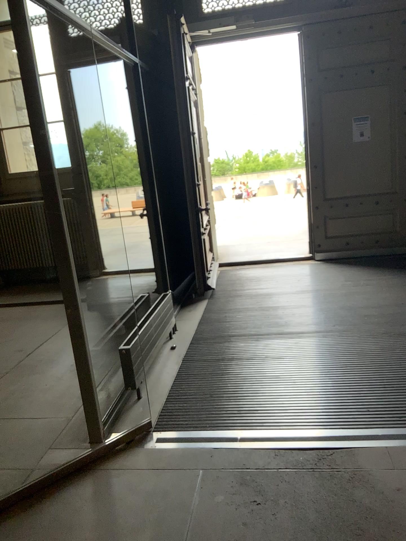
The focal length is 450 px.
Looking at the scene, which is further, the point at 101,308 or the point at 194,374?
the point at 101,308

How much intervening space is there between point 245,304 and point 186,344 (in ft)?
3.41

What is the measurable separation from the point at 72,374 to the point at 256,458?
1749mm

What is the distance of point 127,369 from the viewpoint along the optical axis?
306 centimetres

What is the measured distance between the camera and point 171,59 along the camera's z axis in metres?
4.38

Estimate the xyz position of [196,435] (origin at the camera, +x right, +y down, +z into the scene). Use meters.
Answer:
(-0.04, 0.91, 2.46)

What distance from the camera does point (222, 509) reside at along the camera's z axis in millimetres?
1928

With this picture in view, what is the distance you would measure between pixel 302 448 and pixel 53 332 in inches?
113

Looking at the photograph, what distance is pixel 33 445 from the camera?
8.36 ft

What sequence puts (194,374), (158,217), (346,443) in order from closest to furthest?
(346,443) < (194,374) < (158,217)

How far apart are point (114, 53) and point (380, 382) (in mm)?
2837

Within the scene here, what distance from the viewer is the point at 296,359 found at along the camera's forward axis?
3.25m

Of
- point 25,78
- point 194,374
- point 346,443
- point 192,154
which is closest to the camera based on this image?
point 25,78

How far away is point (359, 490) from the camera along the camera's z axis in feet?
6.42

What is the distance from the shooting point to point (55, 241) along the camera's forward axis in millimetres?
2299

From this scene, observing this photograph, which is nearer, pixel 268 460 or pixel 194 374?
pixel 268 460

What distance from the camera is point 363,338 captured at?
11.4 ft

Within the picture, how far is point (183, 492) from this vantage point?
6.73 feet

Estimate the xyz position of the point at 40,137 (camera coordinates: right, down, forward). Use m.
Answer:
(-0.78, -0.63, 2.17)

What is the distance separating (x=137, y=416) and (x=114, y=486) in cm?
60

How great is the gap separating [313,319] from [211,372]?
48.5 inches

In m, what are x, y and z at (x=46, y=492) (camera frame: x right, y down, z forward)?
(-0.75, 1.07, 2.16)

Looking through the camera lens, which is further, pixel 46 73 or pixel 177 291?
pixel 177 291
